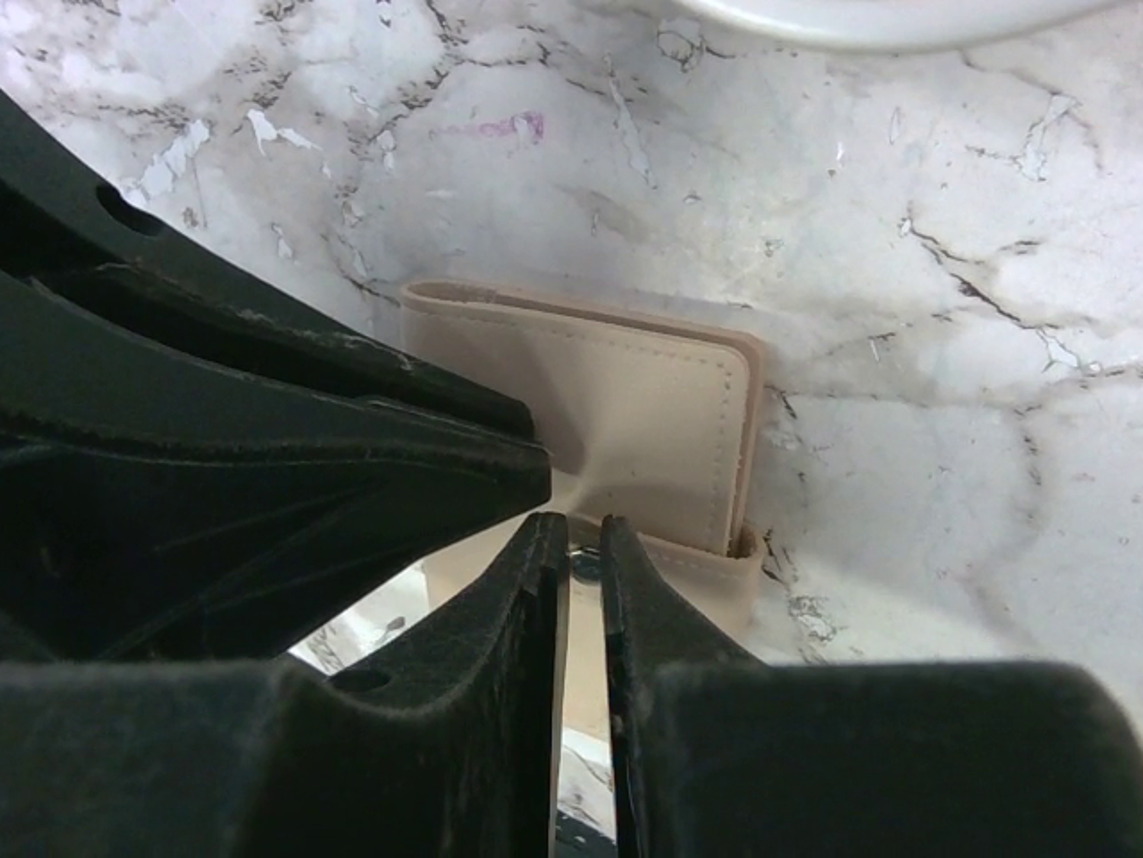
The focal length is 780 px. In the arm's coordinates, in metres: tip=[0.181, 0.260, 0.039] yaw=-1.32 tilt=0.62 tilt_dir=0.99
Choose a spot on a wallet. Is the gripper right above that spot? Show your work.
Wallet: pixel (640, 385)
Spot straight below the gripper: (610, 503)
Offset right in the image ≈ 0.007 m
Offset up in the image ≈ 0.026 m
Image right, in the arm's axes = (cos(yaw), sin(yaw)) = (cos(-1.32), sin(-1.32)) = (0.248, -0.969)
Image up, in the arm's axes = (-sin(yaw), cos(yaw)) = (0.969, 0.248)
Move = offset right × image right + offset up × image up = 0.007 × (0.248, -0.969) + 0.026 × (0.969, 0.248) = (0.027, 0.000) m
Target = tip + move = (0.181, 0.260) + (0.027, 0.000) = (0.208, 0.260) m
Distance to move = √(0.027² + 0.000²) = 0.027 m
Lined up (within 0.02 m)? 0.027 ≥ 0.02, so no
